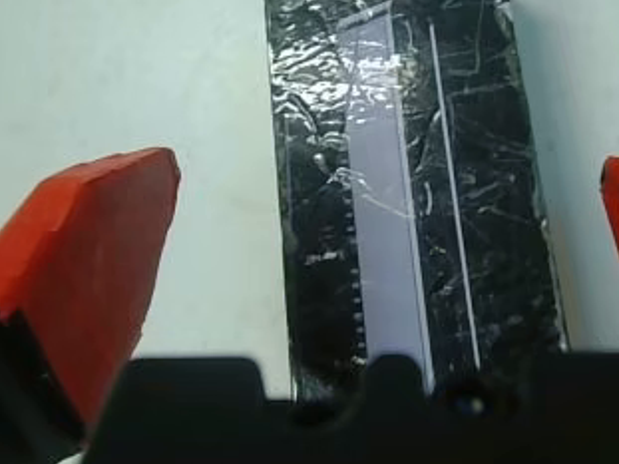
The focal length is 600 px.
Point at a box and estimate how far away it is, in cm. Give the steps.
Pixel: (411, 184)
Edges: (279, 188), (532, 146)
Apparent span = √((532 - 279)² + (188 - 146)²) = 256 px
Actual span ≈ 5.6 cm
Depth = focal length · actual span / apparent span = 600 · 5.6 / 256 = 13.1 cm
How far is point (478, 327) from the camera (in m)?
0.118
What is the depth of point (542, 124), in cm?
15.0
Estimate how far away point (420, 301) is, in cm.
12.2
